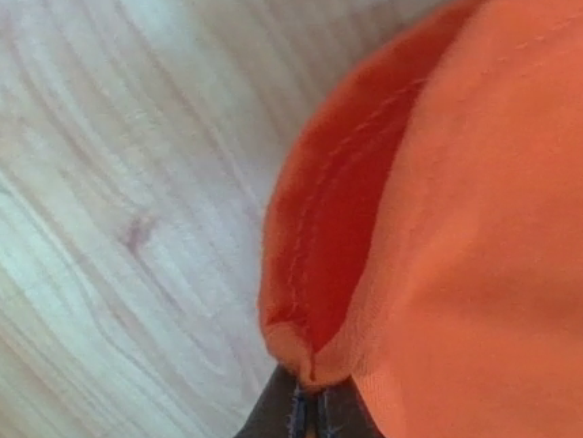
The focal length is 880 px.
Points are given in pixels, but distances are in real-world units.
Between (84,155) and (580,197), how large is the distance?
0.344 ft

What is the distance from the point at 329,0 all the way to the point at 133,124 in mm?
45

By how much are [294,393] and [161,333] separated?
83 mm

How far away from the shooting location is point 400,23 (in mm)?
171

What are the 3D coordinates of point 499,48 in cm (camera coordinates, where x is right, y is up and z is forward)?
(4.1, 3.3, 17.3)

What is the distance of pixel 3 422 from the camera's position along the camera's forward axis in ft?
0.683

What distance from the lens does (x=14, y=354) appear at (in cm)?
20.0

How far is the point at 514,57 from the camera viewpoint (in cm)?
17.5

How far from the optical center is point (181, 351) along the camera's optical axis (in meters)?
0.201

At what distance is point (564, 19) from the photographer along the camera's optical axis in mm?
172

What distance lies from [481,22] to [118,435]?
126 mm

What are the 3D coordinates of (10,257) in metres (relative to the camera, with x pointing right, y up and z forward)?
(-0.060, -0.008, 0.190)

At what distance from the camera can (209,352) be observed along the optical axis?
0.202 m

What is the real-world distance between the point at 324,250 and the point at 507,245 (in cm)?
4.1

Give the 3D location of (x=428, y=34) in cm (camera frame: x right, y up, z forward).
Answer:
(2.6, 3.5, 16.9)

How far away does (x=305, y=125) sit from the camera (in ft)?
0.585

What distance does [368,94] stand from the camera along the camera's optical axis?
0.174m

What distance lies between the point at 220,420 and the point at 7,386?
0.164 feet
